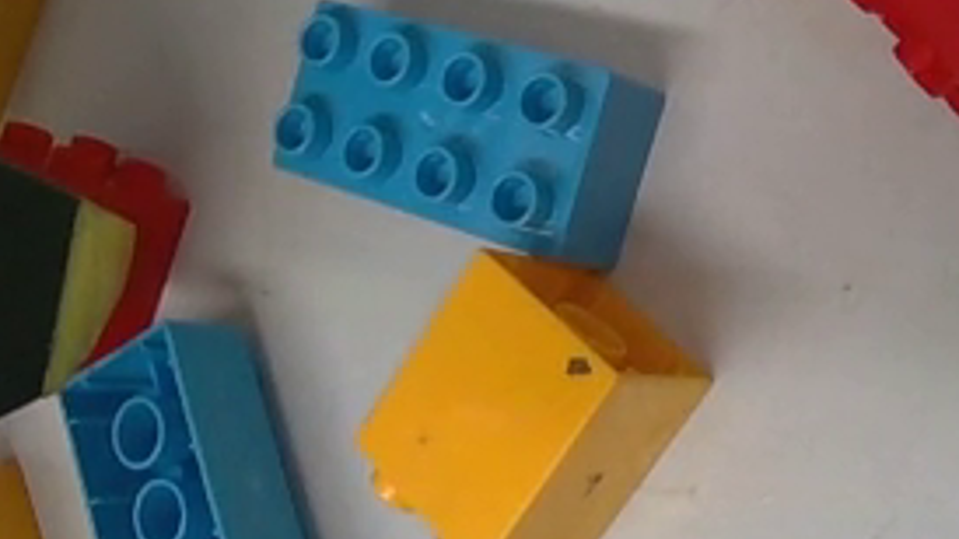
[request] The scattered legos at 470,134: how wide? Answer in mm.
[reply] 31 mm.
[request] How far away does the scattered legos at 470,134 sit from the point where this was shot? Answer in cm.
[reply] 22.6 cm.
